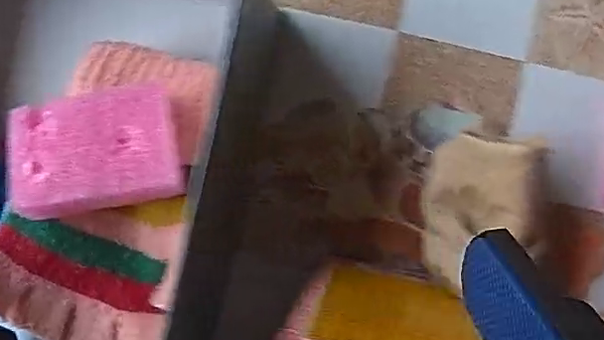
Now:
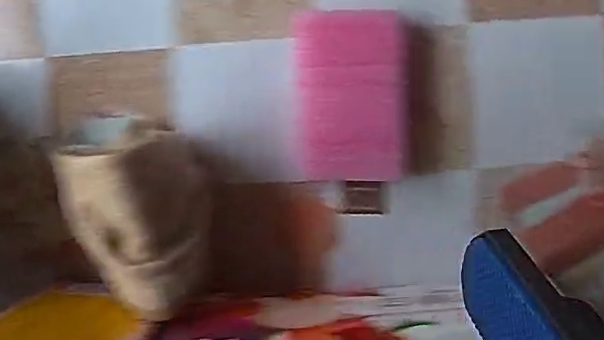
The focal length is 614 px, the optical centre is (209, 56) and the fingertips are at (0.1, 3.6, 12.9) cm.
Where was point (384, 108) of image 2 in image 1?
out of view
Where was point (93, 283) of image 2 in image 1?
[388, 265]
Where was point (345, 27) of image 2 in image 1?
out of view
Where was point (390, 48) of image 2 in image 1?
out of view
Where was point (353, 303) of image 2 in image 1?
out of view
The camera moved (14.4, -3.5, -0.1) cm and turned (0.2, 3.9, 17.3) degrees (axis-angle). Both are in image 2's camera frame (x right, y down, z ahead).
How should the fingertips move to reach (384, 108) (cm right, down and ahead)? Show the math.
In image 1: out of view, so can't triangulate
Depth ≈ 23.5 cm
Right of the camera ≈ 6.9 cm
Down from the camera ≈ 2.0 cm
From the fingertips = (right, down, depth) - fingertips = (6.9, 2.0, 23.5) - (0.1, 3.6, 12.9) = (6.8, -1.6, 10.6) cm
Would closing now pinch that exact spot? no
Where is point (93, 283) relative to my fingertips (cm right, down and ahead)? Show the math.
In image 1: (388, 265)
Lens distortion: noticeable, but triangulation still works here
With the camera's turn undone = (388, 265) rotated by (-0.2, -3.9, -17.3) degrees = (397, 208)
Disparity in x = 397 - 93 = 304 px
Pixels from centre = 397 - 209 = 188 px
Depth = (focal length * move right - pixels from centre * move ahead) / disparity = (614 * 14.4 - 188 * (-0.1)) / 304 = (8841.6 - (-18.8)) / 304 = 8860.4 / 304 = 29.1 cm
Right of the camera ≈ -5.8 cm
Down from the camera ≈ 11.5 cm
From the fingertips = (right, down, depth) - fingertips = (-5.8, 11.5, 29.1) - (0.1, 3.6, 12.9) = (-5.9, 7.9, 16.2) cm
Would closing now pinch that exact spot? no
